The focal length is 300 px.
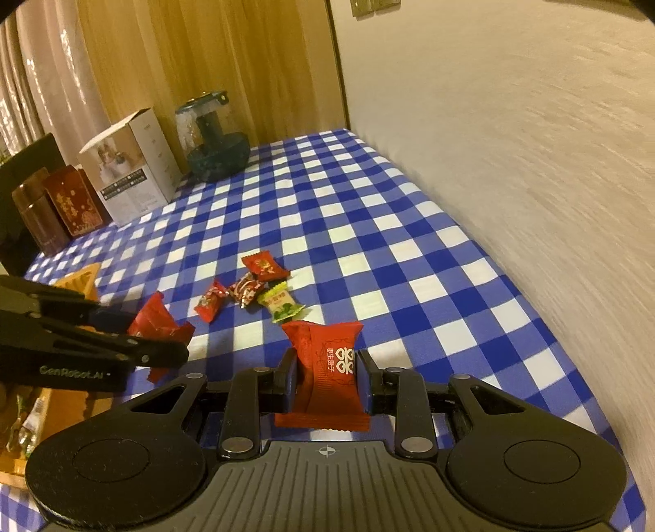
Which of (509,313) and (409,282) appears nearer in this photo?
(509,313)

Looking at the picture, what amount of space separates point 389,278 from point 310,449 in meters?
0.24

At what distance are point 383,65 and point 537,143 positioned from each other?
0.29 meters

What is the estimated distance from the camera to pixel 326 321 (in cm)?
25.8

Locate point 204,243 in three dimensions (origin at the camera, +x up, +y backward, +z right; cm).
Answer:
(5.4, -38.6, -16.3)

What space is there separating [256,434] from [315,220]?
330 millimetres

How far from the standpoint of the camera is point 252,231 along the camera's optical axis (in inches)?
14.99

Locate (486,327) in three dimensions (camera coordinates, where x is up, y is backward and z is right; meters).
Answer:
(-0.036, -0.220, 0.128)

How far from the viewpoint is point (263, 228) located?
0.38 metres

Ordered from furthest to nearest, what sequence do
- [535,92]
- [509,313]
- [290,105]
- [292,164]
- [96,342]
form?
[290,105], [292,164], [509,313], [535,92], [96,342]

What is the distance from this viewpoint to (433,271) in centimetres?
27.5

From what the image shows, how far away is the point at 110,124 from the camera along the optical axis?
0.47 metres

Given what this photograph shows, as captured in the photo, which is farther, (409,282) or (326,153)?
(326,153)

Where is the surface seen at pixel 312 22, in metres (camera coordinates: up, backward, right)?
(0.526, -0.451, -0.026)

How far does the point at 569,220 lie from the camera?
0.16 metres

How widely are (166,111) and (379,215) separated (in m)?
0.51

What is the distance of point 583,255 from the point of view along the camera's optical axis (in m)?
0.15

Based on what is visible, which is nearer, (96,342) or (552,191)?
(96,342)

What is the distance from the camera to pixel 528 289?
0.748 ft

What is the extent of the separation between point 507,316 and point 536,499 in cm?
21.9

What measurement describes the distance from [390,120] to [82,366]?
469mm

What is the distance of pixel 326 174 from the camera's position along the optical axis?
46.3 centimetres

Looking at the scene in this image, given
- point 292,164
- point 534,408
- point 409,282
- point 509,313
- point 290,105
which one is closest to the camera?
point 534,408
